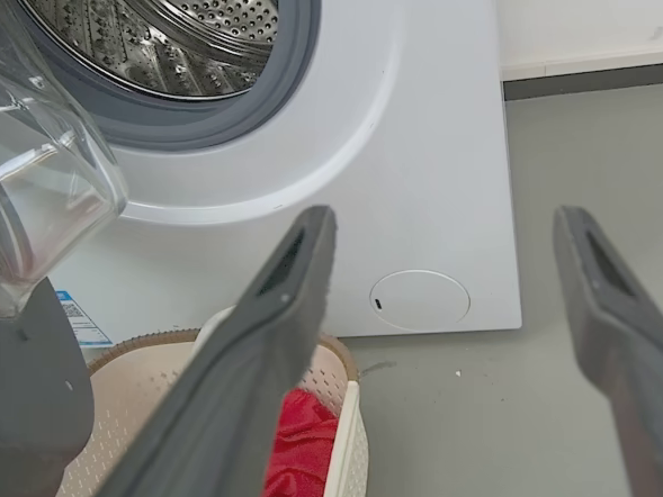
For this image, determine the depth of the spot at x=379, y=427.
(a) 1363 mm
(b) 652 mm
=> b
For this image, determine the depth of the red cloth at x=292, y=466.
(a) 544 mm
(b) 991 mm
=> a
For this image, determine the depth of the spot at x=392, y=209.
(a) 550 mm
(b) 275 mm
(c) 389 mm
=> a
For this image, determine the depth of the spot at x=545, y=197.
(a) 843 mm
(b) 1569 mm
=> a
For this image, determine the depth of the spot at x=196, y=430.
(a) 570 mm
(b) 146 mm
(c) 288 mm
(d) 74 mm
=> d
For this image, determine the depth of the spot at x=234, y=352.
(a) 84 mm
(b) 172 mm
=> a
